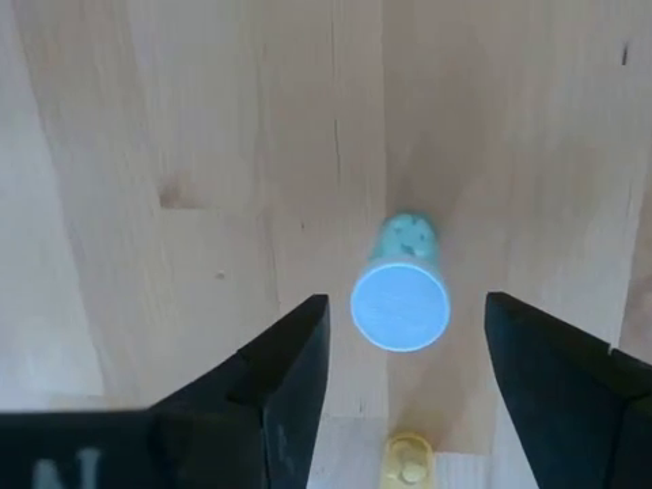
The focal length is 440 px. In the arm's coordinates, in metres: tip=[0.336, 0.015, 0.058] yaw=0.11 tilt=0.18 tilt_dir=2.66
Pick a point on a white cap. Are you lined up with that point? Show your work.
White cap: pixel (398, 304)
Where the gripper would land: (410, 308)
Gap right in the picture ~ -0.003 m
Gap up in the picture ~ 0.000 m
Picture right, in the arm's axes = (cos(yaw), sin(yaw)) = (cos(0.11), sin(0.11)) = (0.994, 0.110)
Picture up, in the arm's axes = (-sin(yaw), cos(yaw)) = (-0.110, 0.994)
Move = gap right * picture right + gap up * picture up = -0.003 * (0.994, 0.110) + 0.000 * (-0.110, 0.994) = (-0.003, 0.000) m
Target = tip + move = (0.336, 0.015) + (-0.003, 0.000) = (0.333, 0.015) m
Length of the move = sqrt((-0.003)**2 + 0.000**2) = 0.003 m
Lined up (within 0.02 m)? 0.003 < 0.02, so yes
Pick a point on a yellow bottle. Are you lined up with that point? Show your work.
Yellow bottle: pixel (408, 461)
Where the gripper would land: (410, 308)
Gap right in the picture ~ -0.002 m
Gap up in the picture ~ -0.096 m
Picture right, in the arm's axes = (cos(yaw), sin(yaw)) = (cos(0.11), sin(0.11)) = (0.994, 0.110)
Picture up, in the arm's axes = (-sin(yaw), cos(yaw)) = (-0.110, 0.994)
Move = gap right * picture right + gap up * picture up = -0.002 * (0.994, 0.110) + (-0.096) * (-0.110, 0.994) = (0.009, -0.096) m
Target = tip + move = (0.336, 0.015) + (0.009, -0.096) = (0.345, -0.081) m
Length of the move = sqrt(0.009**2 + (-0.096)**2) = 0.096 m
Lined up (within 0.02 m)? 0.096 >= 0.02, so no
